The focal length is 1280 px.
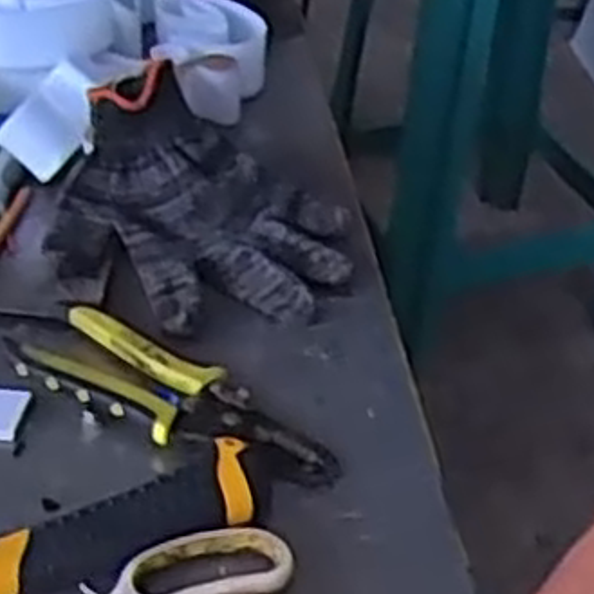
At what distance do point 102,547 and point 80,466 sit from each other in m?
0.067

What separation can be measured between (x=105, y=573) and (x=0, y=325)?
7.17 inches

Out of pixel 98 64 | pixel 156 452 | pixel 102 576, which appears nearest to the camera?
pixel 102 576

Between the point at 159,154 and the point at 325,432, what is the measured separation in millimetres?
208

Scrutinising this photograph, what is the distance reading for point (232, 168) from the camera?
74.2cm

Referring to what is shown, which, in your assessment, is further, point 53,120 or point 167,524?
point 53,120

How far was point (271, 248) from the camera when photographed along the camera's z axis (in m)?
0.740

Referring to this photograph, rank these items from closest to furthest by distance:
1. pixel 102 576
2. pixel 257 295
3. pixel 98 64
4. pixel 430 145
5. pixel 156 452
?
1. pixel 102 576
2. pixel 156 452
3. pixel 257 295
4. pixel 98 64
5. pixel 430 145

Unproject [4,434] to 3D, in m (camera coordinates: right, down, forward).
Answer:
(-0.141, 0.066, 0.610)

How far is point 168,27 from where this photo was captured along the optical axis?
90.3 centimetres

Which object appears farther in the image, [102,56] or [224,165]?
[102,56]

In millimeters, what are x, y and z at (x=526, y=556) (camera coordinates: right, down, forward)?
(278, 318, 1602)

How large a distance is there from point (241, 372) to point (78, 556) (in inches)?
5.60

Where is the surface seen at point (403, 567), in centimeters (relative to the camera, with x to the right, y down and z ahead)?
(4.6, 11.7, 56.3)

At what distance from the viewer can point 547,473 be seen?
172.7 centimetres

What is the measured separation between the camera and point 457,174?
1951 millimetres

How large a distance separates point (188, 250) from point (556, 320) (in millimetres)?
1199

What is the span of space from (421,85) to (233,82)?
37.82 inches

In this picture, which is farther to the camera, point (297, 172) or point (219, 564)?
point (297, 172)

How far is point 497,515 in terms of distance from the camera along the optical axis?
65.73 inches

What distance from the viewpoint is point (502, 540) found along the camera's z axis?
1.631 metres

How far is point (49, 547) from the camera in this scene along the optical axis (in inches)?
21.36

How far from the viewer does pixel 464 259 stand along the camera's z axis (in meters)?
1.784
